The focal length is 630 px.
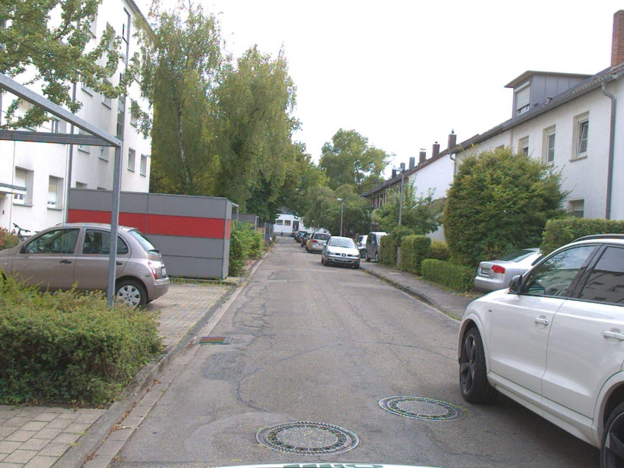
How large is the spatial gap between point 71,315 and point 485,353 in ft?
12.3

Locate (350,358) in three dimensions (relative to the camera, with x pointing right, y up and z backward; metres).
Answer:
(0.47, -1.45, -7.74)

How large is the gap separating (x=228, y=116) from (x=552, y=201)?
18.6 metres

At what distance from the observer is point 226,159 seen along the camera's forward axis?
32.0 m

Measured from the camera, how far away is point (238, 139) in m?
33.9

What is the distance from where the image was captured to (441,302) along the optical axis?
52.2 feet

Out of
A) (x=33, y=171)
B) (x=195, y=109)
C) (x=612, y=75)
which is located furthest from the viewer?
(x=195, y=109)

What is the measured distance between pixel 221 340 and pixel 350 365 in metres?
2.27

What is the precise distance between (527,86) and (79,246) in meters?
23.1

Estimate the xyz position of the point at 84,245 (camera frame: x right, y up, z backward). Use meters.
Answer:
(-4.12, -0.19, -11.34)

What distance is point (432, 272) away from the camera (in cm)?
2233

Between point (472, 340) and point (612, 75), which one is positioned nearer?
point (472, 340)

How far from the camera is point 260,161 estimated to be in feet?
107

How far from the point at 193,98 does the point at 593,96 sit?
18453mm

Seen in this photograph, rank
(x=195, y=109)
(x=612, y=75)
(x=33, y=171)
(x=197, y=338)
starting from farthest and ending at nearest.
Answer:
(x=195, y=109)
(x=33, y=171)
(x=612, y=75)
(x=197, y=338)

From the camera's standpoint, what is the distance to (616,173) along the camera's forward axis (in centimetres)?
1805

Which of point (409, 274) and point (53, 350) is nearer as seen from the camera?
point (53, 350)

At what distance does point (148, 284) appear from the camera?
1138 cm

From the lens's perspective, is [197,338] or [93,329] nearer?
[93,329]

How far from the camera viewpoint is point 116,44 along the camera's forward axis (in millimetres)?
6516

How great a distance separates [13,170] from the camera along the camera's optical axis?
22701 mm

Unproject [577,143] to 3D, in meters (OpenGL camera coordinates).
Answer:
(8.72, 2.83, -20.90)

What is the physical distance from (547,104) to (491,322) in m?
18.5
